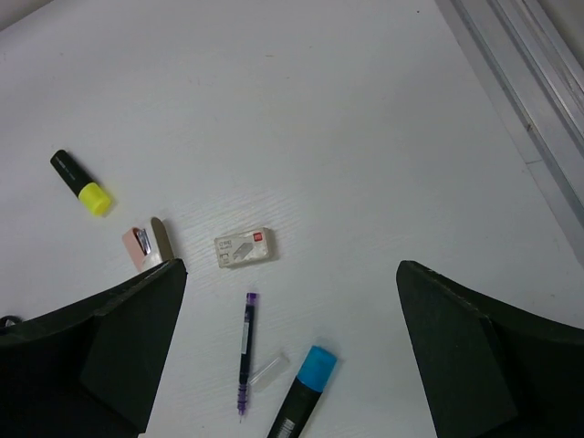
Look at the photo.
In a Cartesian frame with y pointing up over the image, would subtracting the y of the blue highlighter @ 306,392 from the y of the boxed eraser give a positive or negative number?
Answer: positive
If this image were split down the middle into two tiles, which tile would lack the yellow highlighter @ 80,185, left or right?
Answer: right
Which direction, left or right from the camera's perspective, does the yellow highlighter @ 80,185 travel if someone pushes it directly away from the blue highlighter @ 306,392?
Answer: left
